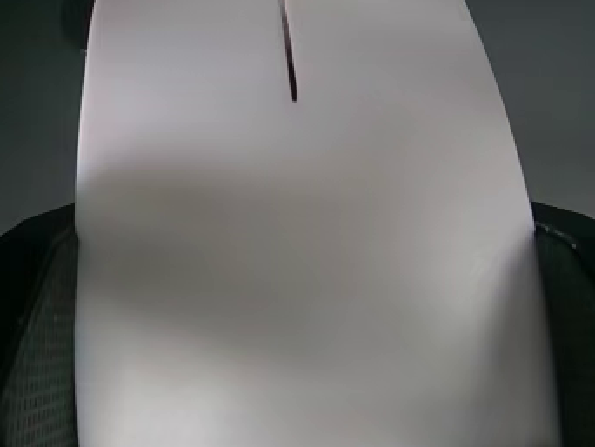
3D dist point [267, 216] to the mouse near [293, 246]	0.5cm
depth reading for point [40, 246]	7.6cm
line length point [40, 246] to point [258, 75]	3.6cm
